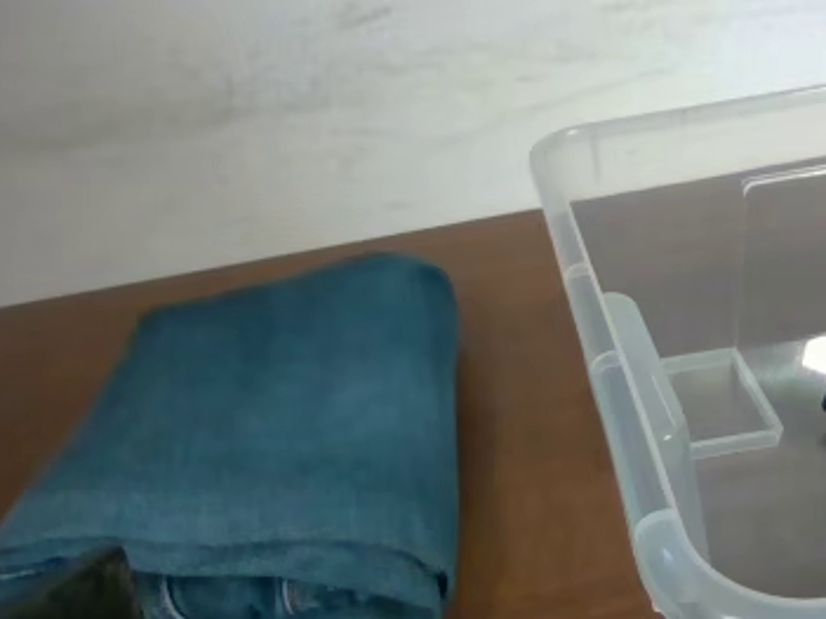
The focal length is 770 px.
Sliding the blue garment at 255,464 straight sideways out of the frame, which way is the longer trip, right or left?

right

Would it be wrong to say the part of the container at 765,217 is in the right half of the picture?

no

